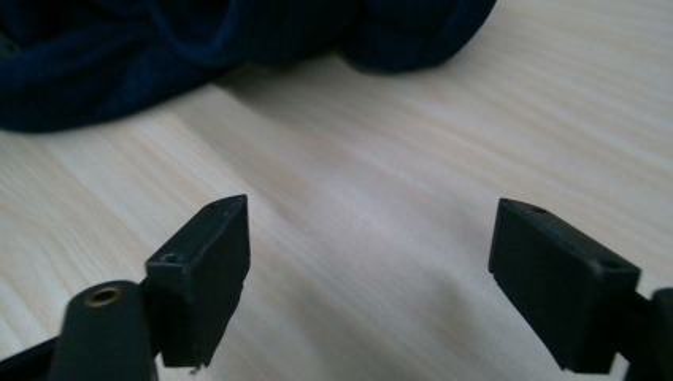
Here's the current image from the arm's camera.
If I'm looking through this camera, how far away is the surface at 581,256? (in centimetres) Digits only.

6.4

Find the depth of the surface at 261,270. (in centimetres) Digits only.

12.6

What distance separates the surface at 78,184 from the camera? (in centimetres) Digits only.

14.6

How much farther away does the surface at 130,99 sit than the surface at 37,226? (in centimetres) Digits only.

2.5

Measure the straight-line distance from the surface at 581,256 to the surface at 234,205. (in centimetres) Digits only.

7.6

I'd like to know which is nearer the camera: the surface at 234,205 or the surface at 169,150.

surface at 234,205

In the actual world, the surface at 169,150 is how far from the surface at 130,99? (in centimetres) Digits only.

3.5

